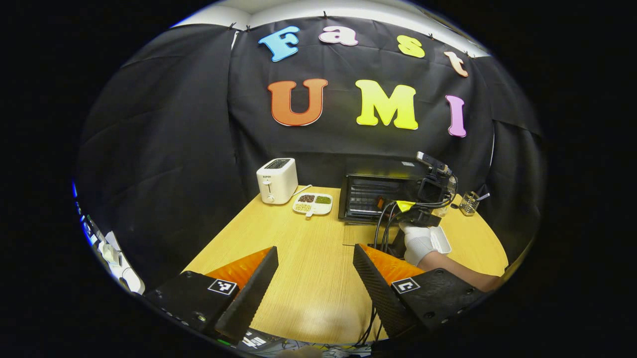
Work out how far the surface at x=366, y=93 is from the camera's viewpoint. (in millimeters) about 651 millimeters
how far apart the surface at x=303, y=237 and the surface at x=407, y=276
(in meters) about 0.438 meters
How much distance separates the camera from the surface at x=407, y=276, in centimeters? about 8.0 centimeters
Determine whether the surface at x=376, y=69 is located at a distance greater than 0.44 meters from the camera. yep
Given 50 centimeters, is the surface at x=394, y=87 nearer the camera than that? nope
